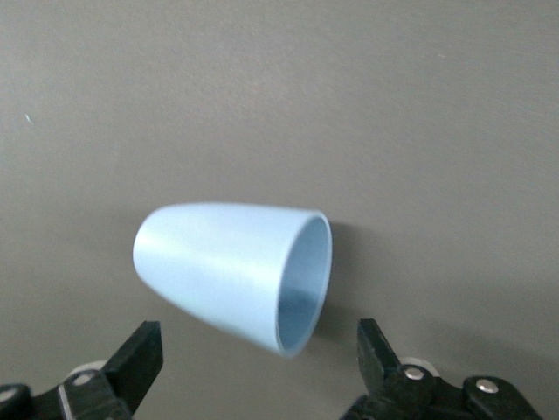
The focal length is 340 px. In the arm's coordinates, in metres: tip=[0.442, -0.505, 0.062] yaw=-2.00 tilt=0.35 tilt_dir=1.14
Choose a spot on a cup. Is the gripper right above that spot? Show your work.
Cup: pixel (227, 272)
Going straight down, the gripper lands at: (275, 325)
Offset right in the image ≈ -0.015 m
Offset up in the image ≈ 0.035 m
Image right, in the arm's axes = (cos(yaw), sin(yaw)) = (cos(-2.00), sin(-2.00)) = (-0.416, -0.909)
Image up, in the arm's axes = (-sin(yaw), cos(yaw)) = (0.909, -0.416)
Move = offset right × image right + offset up × image up = -0.015 × (-0.416, -0.909) + 0.035 × (0.909, -0.416) = (0.038, -0.001) m
Goal = tip + move = (0.442, -0.505) + (0.038, -0.001) = (0.480, -0.506) m
Distance to move = √(0.038² + (-0.001)²) = 0.038 m
Lined up (within 0.02 m)? 0.038 ≥ 0.02, so no
